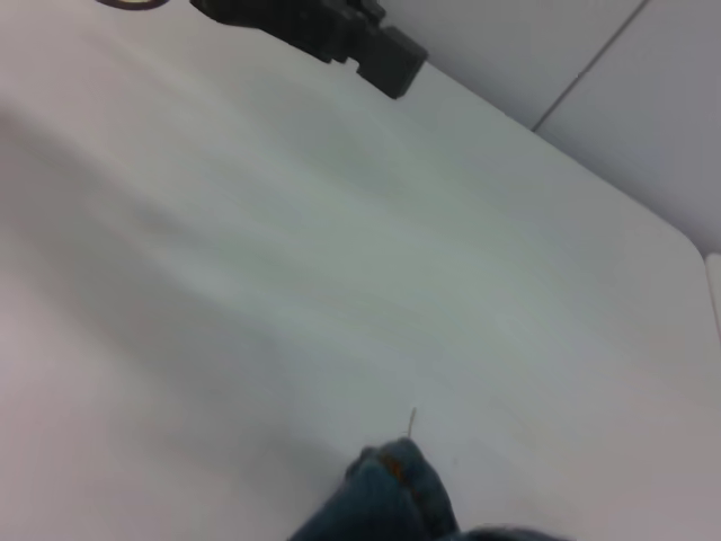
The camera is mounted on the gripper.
(1) Who's farther from the camera here, the spot at <166, 335> or the spot at <251, 250>?
Solution: The spot at <251, 250>
(2) Who's farther from the camera here, the spot at <222, 337> or the spot at <507, 18>?
Solution: The spot at <507, 18>
(3) what is distance between the spot at <222, 337> and the spot at <166, 335>
Report lengths in centimetres.
Solution: 2.7 centimeters
